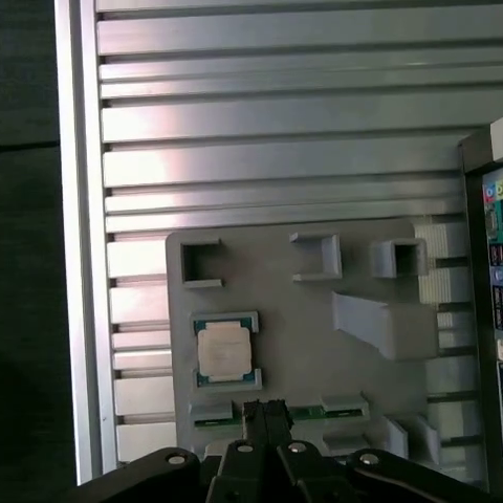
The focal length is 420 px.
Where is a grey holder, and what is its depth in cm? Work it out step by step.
Pixel: (400, 330)
Edges: (381, 353), (387, 304)
Size in pixels = √((387 − 381)² + (353 − 304)²) = 49 px
True size ≈ 2.8 cm
Depth = focal length × true size ÷ size in pixels = 420 × 2.8 ÷ 49 = 24.0 cm
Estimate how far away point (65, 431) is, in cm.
116.3
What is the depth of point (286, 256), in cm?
36.1
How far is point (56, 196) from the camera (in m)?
1.198
